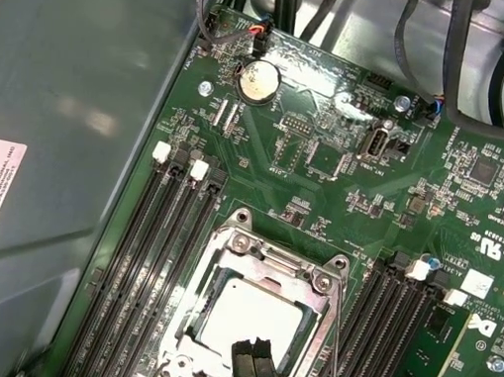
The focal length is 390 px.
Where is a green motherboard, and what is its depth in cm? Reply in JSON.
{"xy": [284, 147], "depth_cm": 20.4}
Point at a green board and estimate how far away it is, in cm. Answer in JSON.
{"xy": [324, 202], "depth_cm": 20.3}
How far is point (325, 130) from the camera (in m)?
0.203
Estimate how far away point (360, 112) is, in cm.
20.1
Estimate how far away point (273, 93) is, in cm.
19.9
